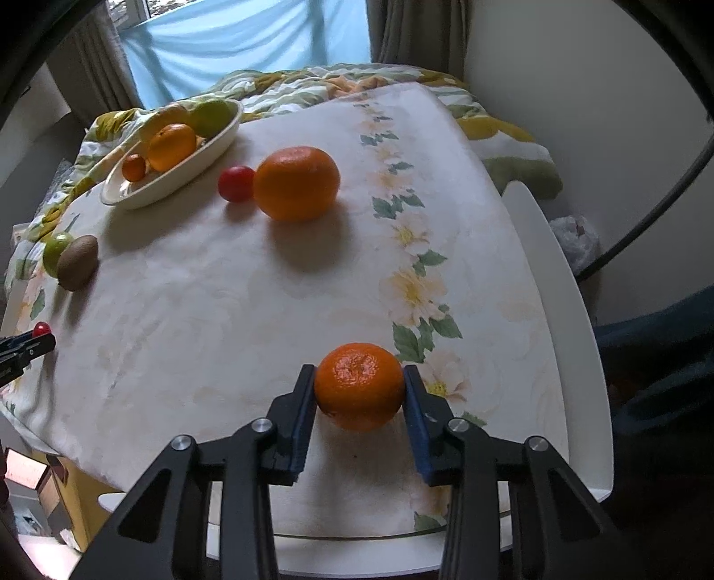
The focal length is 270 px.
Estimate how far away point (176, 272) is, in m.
0.17
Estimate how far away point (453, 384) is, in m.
0.13
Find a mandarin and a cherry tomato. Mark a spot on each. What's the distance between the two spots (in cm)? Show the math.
Mandarin: pixel (359, 388), depth ~ 9.7 cm
Cherry tomato: pixel (236, 183), depth ~ 18.1 cm
Gap across the image ~ 15.5 cm
Depth gap = 18.1 - 9.7 = 8.4 cm
Total distance = sqrt(gap across the image**2 + depth gap**2) = sqrt(15.5**2 + 8.4**2) = 17.6 cm
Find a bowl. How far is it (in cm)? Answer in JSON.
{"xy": [172, 180], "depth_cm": 19.0}
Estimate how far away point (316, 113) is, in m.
0.27
